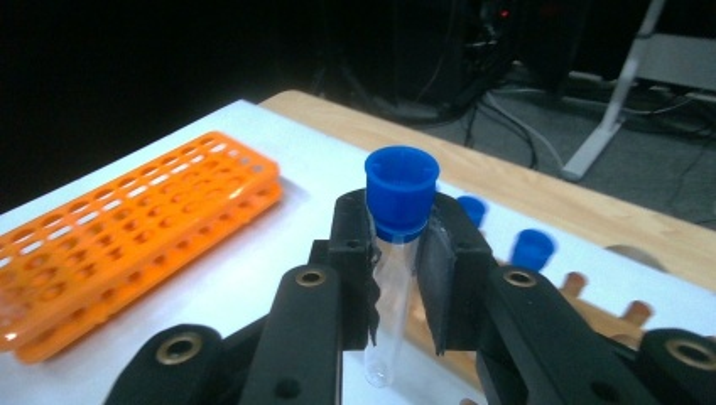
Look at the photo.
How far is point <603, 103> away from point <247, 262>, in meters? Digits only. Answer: 1.881
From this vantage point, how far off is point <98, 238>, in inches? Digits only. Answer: 11.8
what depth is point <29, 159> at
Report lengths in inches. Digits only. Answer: 32.5
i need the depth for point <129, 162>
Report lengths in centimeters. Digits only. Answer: 47.9
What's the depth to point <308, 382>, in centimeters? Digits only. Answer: 4.5
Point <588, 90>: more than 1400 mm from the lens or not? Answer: yes
